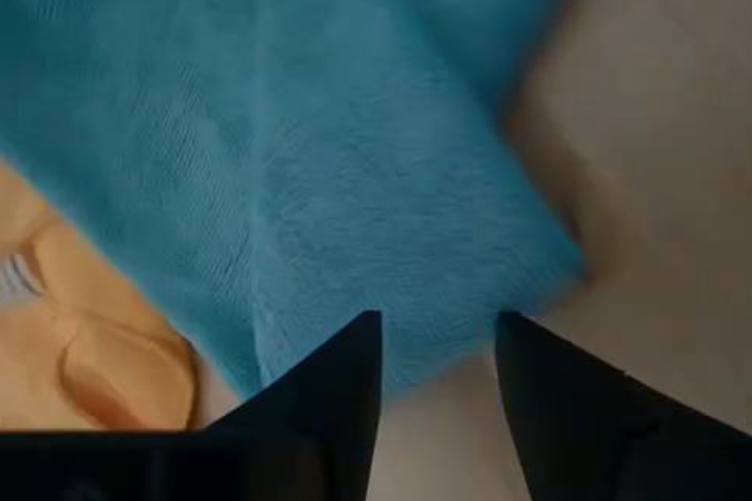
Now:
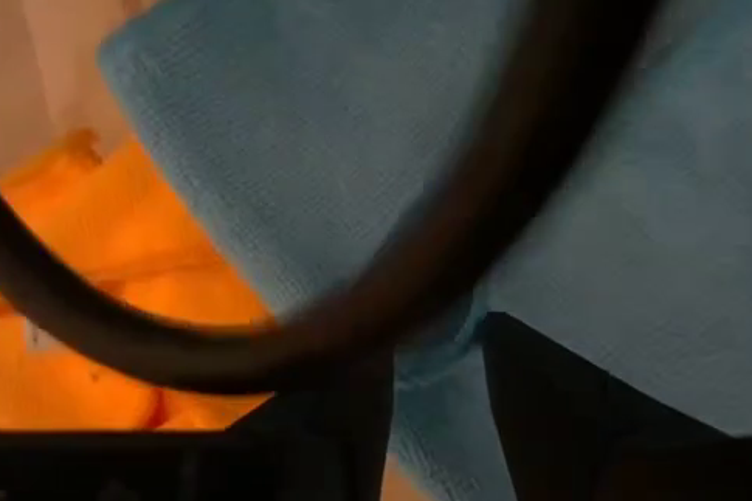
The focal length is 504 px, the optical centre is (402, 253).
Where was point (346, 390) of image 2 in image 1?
on the gripper
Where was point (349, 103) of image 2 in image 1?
[108, 83]
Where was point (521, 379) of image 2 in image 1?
on the gripper
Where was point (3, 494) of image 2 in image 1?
on the gripper
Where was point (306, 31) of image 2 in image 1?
[70, 43]
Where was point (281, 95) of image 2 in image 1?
[68, 95]
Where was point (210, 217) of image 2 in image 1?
[48, 194]
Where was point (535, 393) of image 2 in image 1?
on the gripper
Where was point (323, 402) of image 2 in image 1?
on the gripper
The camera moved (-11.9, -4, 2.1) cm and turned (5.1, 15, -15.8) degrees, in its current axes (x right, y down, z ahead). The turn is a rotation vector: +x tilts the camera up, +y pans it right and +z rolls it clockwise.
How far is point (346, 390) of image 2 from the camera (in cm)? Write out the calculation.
In image 1: it moves with the camera, so can't triangulate
Depth by eye ~ 6.8 cm
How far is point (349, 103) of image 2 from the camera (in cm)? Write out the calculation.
In image 1: (108, 83)
Lens distortion: small
Corrected for the turn = (108, 83) rotated by (-5.1, -15, 15.8) degrees = (-20, -2)
Disparity in x = -20 - 349 = -369 px
Pixels from centre = -20 - 402 = -422 px
Depth = (focal length * move right - pixels from centre * move ahead) / disparity = (504 * (-11.9) - (-422) * 2.1) / (-369) = (-5997.6 - (-886.2)) / (-369) = -5111.4 / (-369) = 13.9 cm
